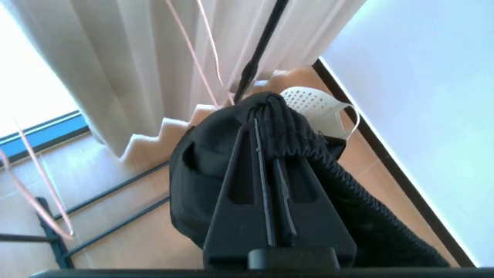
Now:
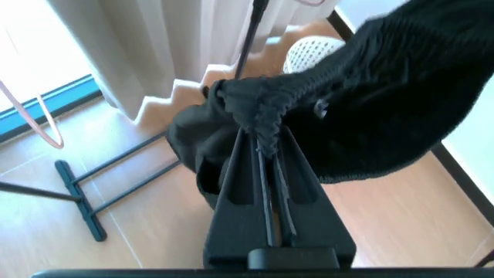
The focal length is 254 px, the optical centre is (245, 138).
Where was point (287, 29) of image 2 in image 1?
[274, 74]
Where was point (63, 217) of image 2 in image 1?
[34, 260]
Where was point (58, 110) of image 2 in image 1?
[41, 145]
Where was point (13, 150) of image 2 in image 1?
out of view
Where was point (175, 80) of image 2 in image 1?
[164, 119]
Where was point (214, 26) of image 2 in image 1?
[204, 72]
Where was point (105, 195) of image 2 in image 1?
[82, 236]
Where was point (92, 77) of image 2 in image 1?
[79, 113]
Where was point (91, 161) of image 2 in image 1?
[71, 199]
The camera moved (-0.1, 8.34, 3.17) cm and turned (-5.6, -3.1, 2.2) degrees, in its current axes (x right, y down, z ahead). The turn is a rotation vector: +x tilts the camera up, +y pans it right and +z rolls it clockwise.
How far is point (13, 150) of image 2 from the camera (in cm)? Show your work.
In image 1: out of view, so can't triangulate
Depth by eye: about 112.2 cm
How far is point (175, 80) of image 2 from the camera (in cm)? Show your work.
In image 1: (164, 119)
Lens distortion: small
Corrected for the turn = (164, 119) rotated by (5.6, 3.1, -2.2) degrees = (177, 97)
Disparity in y = 97 - 80 = 17 px
Pixels from centre = 97 - 138 = -41 px
Depth = (focal length * move down - pixels from centre * move ahead) / disparity = (254 * 8.34 - (-41) * 3.17) / 17 = (2118.36 - (-129.97)) / 17 = 2248.33 / 17 = 132.3 cm
